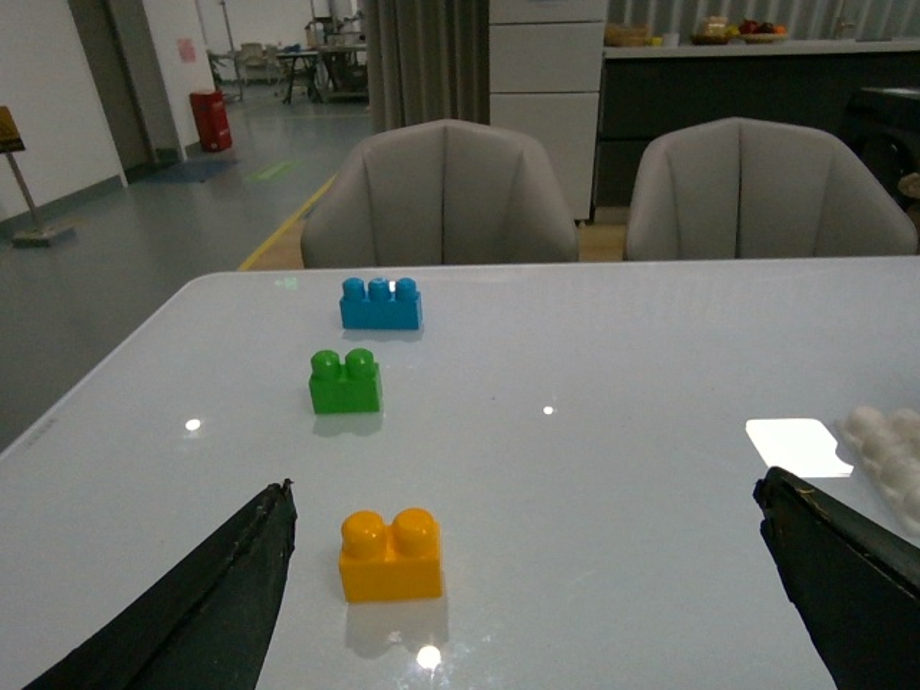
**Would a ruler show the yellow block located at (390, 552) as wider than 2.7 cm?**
Yes.

